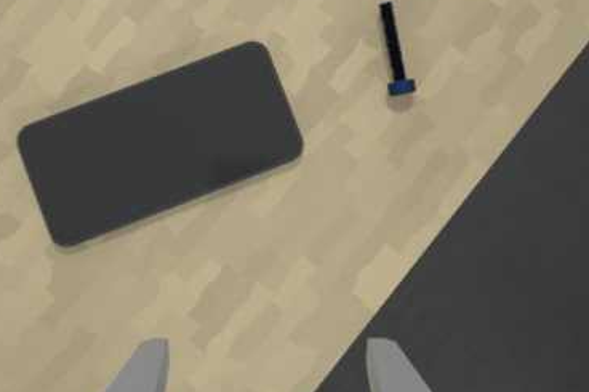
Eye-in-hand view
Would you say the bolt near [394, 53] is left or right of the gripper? right
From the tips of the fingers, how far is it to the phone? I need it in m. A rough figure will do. 0.25
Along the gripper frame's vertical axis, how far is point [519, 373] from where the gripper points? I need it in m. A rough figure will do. 0.19 down
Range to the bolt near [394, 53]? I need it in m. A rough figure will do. 0.37
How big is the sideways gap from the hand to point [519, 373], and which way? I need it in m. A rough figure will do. 0.14 right
